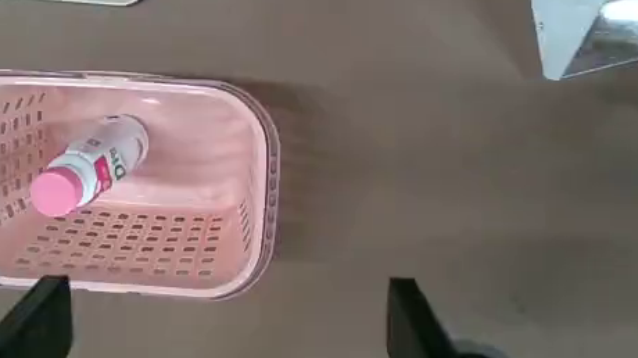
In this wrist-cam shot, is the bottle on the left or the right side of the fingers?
left
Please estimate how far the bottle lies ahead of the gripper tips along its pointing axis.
30.6 centimeters
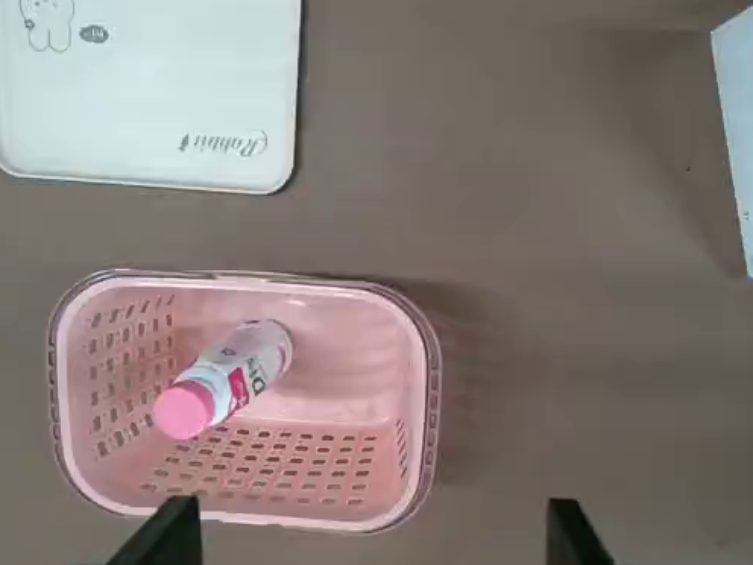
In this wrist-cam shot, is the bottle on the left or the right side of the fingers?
left
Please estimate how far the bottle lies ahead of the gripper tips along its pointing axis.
29.0 centimeters
